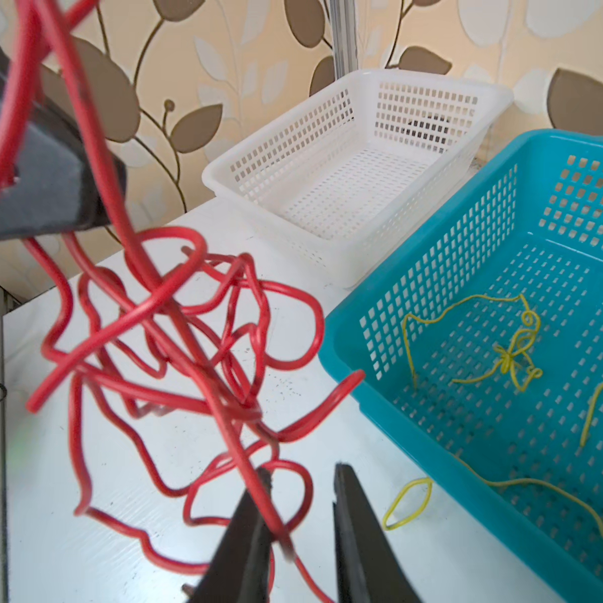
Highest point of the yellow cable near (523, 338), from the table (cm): 2
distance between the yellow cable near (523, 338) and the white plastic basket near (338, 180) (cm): 35
